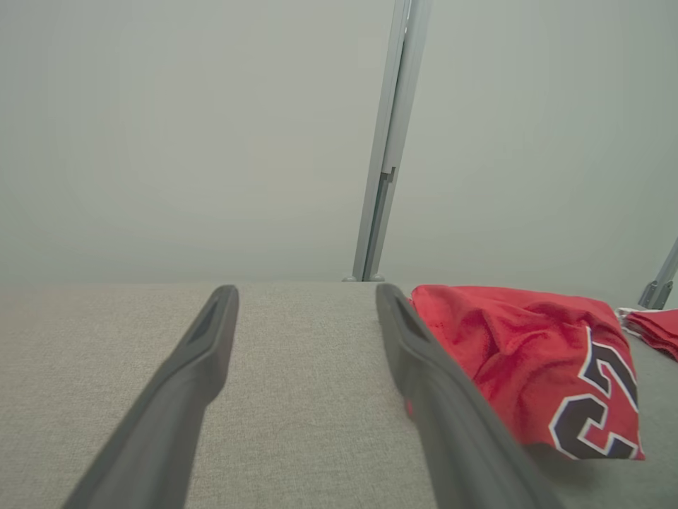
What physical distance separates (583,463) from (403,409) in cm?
13.5

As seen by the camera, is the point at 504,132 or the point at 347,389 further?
the point at 504,132

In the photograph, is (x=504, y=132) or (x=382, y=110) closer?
(x=382, y=110)

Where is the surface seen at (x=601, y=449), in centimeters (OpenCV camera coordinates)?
(16.2, 12.0, 21.4)

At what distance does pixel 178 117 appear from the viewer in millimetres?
610

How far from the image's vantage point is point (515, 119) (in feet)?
2.635

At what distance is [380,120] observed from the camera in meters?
0.721

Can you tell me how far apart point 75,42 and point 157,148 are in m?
0.196

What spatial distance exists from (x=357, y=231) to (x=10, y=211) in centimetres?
67.6

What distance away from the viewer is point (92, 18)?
0.520 meters

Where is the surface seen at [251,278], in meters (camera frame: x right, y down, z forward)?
(-0.197, 0.054, 0.765)

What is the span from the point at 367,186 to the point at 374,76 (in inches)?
8.34

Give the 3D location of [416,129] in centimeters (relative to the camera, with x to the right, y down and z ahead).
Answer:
(16.1, -26.2, 75.6)

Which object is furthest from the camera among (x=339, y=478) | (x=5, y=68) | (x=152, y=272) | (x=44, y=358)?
(x=152, y=272)

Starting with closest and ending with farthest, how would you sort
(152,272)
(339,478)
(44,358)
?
(339,478)
(44,358)
(152,272)

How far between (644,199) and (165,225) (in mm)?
1215

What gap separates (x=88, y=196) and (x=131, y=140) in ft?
0.437

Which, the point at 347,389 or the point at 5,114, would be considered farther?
the point at 5,114

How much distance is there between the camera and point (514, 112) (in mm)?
796

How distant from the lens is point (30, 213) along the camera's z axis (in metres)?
0.590

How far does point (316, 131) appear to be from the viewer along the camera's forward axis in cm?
69.1

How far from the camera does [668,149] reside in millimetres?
935

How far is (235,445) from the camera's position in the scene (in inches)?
8.90
